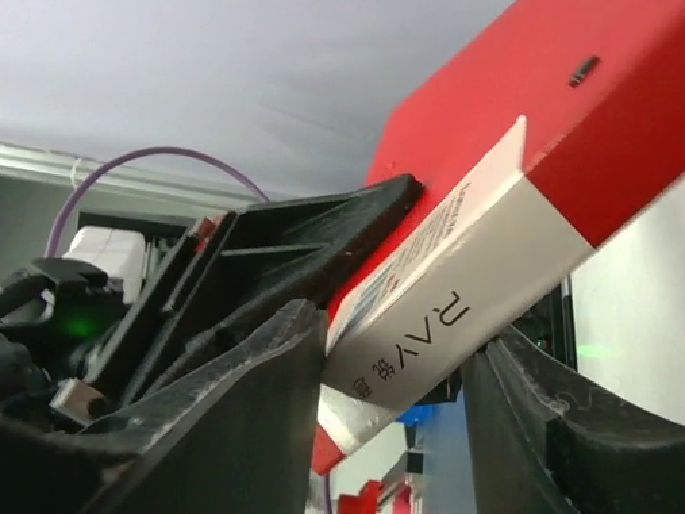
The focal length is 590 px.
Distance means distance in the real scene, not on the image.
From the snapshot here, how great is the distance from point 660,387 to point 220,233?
248 millimetres

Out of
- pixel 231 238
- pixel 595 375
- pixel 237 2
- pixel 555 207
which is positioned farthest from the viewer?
pixel 237 2

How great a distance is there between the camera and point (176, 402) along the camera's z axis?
8.3 centimetres

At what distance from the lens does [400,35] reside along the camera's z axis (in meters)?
0.577

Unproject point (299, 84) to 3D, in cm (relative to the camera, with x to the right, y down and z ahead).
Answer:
(-4.6, -19.0, 64.9)

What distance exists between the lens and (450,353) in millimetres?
120

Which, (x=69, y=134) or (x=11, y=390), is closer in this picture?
(x=11, y=390)

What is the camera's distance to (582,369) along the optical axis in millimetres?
407

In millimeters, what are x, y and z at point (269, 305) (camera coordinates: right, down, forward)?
(-24, 16, 199)

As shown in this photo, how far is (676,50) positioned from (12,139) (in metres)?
0.855

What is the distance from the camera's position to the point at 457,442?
2.317 feet

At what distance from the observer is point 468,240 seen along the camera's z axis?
0.358 ft

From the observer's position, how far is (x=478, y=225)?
0.107 meters

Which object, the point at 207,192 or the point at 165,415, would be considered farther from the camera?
the point at 207,192

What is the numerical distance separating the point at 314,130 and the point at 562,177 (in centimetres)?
62.7

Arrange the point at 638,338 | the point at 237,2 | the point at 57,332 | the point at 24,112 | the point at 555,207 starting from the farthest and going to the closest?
1. the point at 24,112
2. the point at 237,2
3. the point at 638,338
4. the point at 57,332
5. the point at 555,207

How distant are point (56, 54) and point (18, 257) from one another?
8.235 feet

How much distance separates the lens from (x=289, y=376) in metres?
0.094

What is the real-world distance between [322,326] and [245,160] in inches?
26.09

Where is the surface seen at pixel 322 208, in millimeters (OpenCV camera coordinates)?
(-7, -18, 224)

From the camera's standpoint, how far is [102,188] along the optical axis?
789mm

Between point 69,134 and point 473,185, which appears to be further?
point 69,134

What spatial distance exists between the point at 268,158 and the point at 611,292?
1.614 ft
